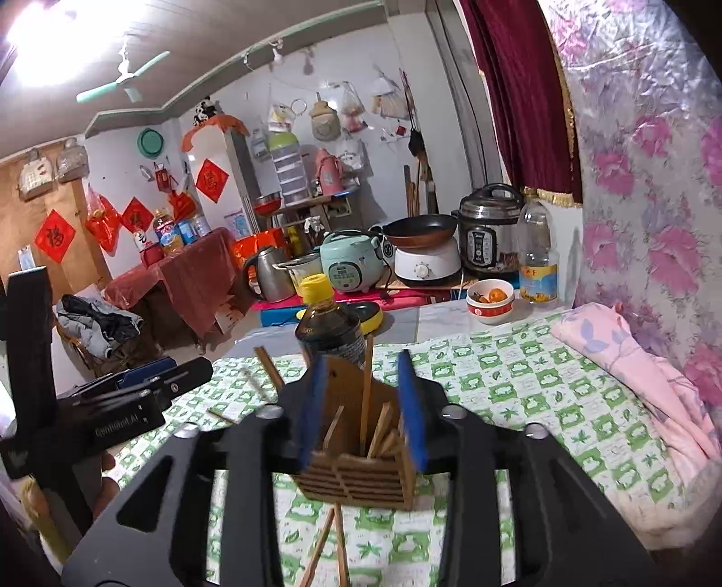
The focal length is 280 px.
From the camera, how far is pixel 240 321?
2.143m

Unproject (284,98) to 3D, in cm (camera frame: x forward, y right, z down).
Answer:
(202.6, -70.3, -173.6)

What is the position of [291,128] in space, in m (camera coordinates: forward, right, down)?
(2.146, -0.629, -1.439)

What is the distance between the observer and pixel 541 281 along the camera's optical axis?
1.803 feet

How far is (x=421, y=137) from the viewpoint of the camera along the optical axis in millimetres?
1953

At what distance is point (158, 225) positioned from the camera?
1.506m

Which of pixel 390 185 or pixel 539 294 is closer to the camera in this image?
pixel 539 294

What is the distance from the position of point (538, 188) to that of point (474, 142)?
1.349 meters

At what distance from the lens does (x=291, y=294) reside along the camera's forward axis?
1.114m

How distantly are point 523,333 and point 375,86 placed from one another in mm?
2218

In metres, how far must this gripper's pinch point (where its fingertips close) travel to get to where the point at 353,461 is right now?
0.162

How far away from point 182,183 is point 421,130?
2.497 meters

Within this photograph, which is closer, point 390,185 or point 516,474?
point 516,474

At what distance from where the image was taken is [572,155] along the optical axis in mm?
397

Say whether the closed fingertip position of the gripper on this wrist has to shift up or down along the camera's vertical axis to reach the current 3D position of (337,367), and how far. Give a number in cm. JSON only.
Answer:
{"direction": "down", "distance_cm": 4.0}

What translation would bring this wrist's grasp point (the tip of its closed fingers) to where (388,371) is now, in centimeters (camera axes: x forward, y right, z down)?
(40.0, 5.2, 12.5)

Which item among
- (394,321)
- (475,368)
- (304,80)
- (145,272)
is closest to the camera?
(475,368)

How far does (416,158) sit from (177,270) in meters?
1.995

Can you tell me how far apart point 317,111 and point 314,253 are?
67.66 inches

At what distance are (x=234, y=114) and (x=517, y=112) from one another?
257.6 cm

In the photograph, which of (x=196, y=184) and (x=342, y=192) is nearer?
(x=342, y=192)

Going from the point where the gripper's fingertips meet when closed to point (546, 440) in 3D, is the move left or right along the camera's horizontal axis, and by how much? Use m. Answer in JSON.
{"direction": "right", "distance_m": 0.057}

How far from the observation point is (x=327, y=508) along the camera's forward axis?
270 millimetres

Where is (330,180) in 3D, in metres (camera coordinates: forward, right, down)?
(1.983, -0.240, -0.822)

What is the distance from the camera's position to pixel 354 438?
27.7 centimetres

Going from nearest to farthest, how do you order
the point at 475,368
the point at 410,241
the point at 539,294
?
the point at 475,368 < the point at 539,294 < the point at 410,241

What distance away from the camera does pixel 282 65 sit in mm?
1869
